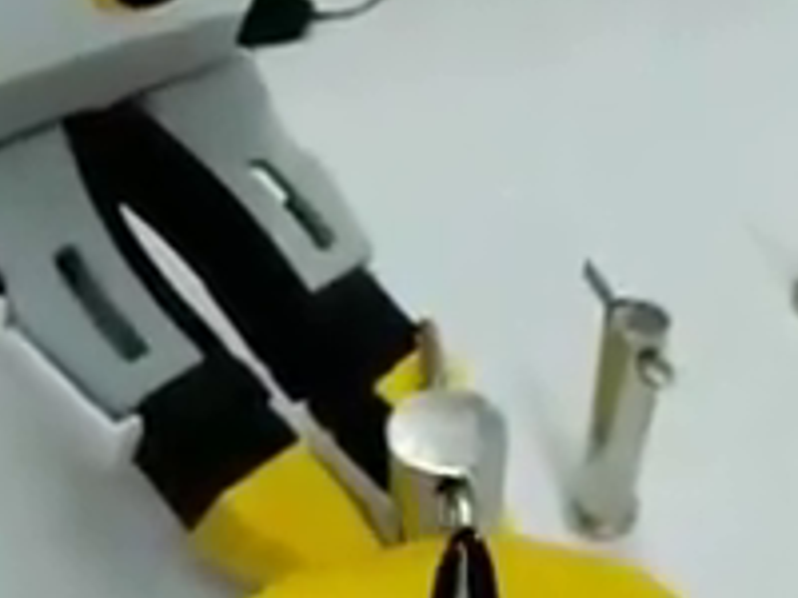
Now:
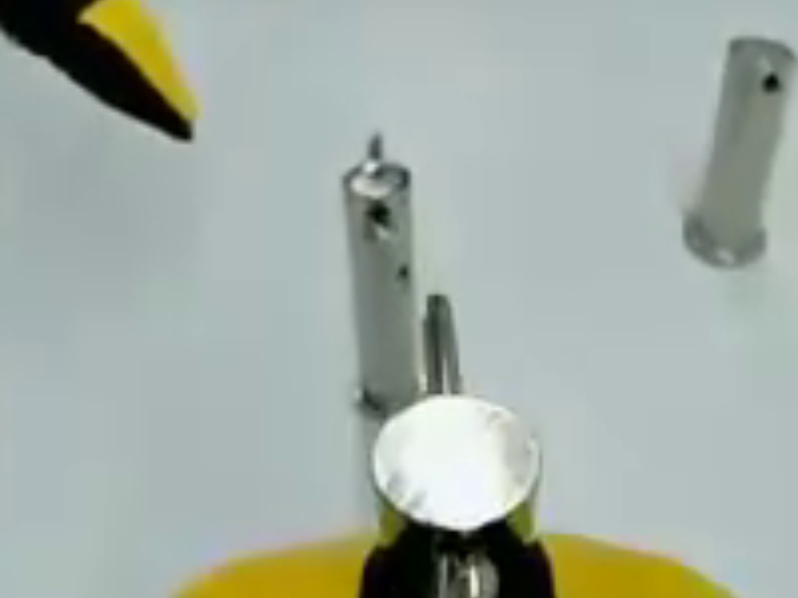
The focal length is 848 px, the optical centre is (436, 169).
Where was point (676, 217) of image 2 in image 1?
[783, 284]
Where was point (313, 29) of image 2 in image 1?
[339, 115]
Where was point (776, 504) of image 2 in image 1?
out of view
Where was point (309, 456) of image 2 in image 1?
hidden
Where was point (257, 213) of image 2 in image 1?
hidden
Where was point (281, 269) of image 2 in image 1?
hidden
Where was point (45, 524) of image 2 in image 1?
out of view
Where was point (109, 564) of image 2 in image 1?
out of view
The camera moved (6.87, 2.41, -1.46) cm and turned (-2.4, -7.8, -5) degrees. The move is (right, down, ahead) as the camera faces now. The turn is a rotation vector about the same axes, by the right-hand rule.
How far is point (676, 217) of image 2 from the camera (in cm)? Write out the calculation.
Same point in image 1: (783, 284)
Lens distortion: too large to triangulate
Depth: about 26.0 cm
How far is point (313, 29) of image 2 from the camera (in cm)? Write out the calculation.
Same point in image 1: (339, 115)
Lens distortion: small
With the camera's turn undone = (339, 115) rotated by (2.4, 7.8, 5) degrees = (461, 76)
Disparity in x = 461 - 313 = 148 px
Pixels from centre = 461 - 436 = 25 px
Depth = (focal length * move right - pixels from centre * move ahead) / disparity = (848 * 6.87 - 25 * (-1.46)) / 148 = (5825.76 - (-36.5)) / 148 = 5862.26 / 148 = 39.6 cm
